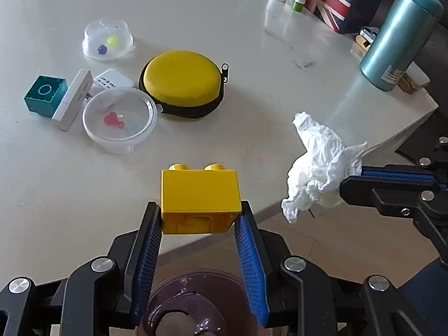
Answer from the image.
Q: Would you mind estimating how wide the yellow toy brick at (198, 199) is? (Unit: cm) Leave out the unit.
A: 3.2
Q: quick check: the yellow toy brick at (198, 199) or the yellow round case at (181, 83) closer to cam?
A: yellow toy brick
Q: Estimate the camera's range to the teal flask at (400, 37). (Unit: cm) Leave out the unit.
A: 27.7
